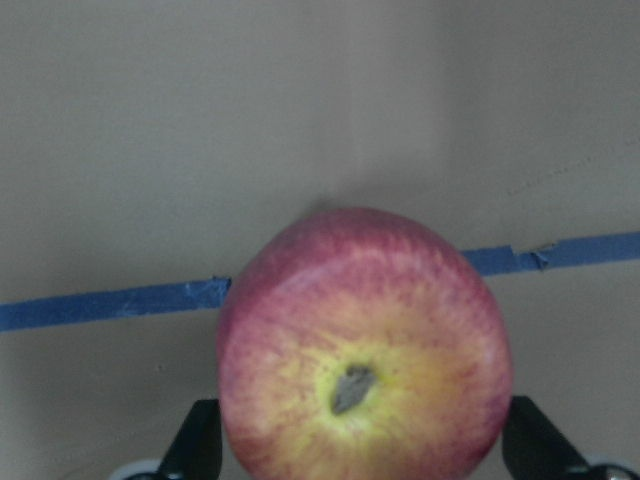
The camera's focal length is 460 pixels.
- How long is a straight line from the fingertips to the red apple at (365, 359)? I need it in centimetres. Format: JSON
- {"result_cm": 6.2}
